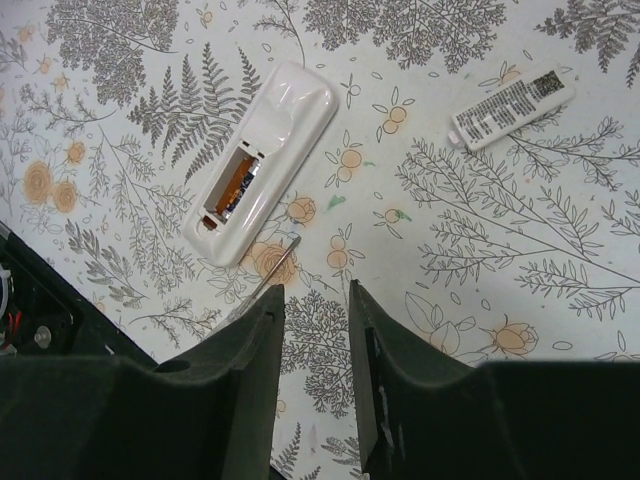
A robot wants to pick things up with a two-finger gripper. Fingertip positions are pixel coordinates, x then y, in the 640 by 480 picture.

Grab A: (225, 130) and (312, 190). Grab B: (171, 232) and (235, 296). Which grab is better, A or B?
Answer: A

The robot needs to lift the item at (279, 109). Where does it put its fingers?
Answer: [[224, 142], [298, 199]]

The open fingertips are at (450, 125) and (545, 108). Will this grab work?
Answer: No

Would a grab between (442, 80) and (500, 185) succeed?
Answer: Yes

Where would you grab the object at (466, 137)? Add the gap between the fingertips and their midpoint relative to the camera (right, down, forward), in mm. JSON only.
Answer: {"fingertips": [[473, 82], [519, 153]], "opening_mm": 46, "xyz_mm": [91, -66, 203]}

